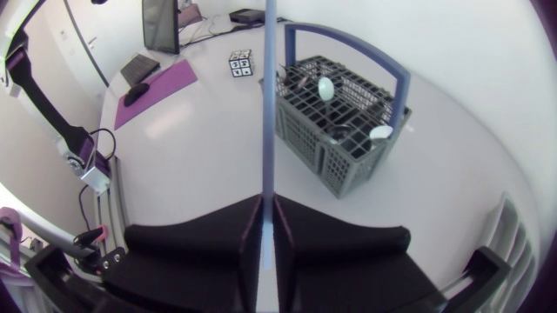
Give me the depth of the basket at (344, 130). -> 9.3 in.
From where this photo was taken, how far away is the point at (312, 64)? -> 13.7 in.
Compute the norm of the vector from the point at (323, 138) to the basket at (344, 130). -> 1.2 in.
Say whether the point at (435, 187) is located less than 8.3 in from the camera that shot this. Write 1 for yes and 0 for no. -> 0
What is the depth value of the point at (323, 138)? -> 9.4 in.
The point at (190, 137) is how far from the camera? -> 17.3 in.
What's the camera depth reading for the point at (161, 133)? -> 18.4 in.
Out of the point at (183, 219) and the point at (379, 24), which is closer in? -> The point at (183, 219).
